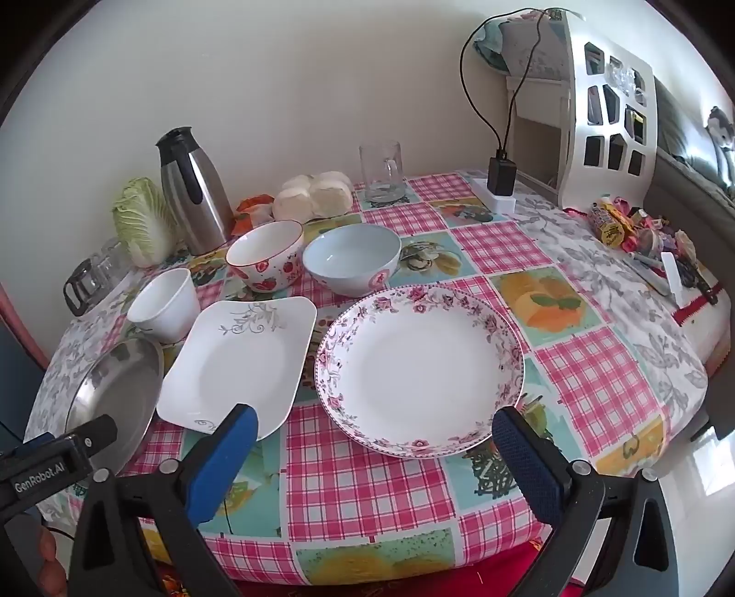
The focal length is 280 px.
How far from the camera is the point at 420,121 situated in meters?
0.555

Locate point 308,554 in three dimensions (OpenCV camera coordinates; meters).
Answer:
(-0.046, 0.166, 0.149)

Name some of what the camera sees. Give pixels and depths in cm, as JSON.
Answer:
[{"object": "counter", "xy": [597, 381], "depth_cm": 20.7}, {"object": "round floral-rimmed plate", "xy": [420, 367], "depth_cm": 25.2}, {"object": "pale blue bowl", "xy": [351, 264], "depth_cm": 33.7}]

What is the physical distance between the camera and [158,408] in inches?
8.44

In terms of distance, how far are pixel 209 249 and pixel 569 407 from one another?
633 mm

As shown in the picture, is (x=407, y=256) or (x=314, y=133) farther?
(x=314, y=133)

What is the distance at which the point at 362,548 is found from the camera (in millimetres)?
151

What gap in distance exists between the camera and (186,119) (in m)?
0.427

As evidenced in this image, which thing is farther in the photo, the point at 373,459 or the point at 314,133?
the point at 314,133

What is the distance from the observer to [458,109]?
53.6 centimetres

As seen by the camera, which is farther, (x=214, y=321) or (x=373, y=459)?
(x=214, y=321)

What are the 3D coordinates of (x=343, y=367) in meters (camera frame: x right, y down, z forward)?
(-0.027, 0.040, 0.255)

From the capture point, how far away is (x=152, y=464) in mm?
199

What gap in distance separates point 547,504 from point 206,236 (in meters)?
0.617

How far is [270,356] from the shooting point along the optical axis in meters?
0.279

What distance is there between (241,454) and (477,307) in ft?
0.795

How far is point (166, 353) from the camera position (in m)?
0.311

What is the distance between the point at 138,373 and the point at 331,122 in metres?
0.633
